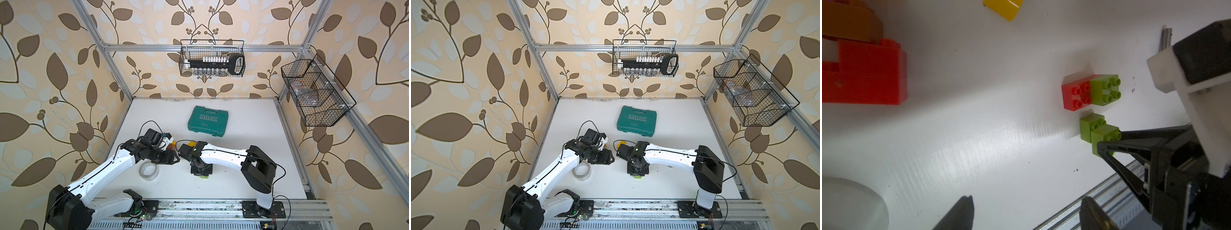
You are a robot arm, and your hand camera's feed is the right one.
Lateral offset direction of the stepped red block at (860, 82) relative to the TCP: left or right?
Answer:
left
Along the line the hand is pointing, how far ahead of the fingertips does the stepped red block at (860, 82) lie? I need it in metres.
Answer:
0.046 metres
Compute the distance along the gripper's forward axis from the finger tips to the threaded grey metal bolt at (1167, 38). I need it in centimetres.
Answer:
25.6 centimetres
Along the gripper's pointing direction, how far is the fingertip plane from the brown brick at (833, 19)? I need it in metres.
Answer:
0.052 metres
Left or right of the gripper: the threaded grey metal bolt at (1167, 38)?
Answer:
right
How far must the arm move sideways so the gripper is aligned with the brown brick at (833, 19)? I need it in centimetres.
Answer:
11.8 centimetres to the left
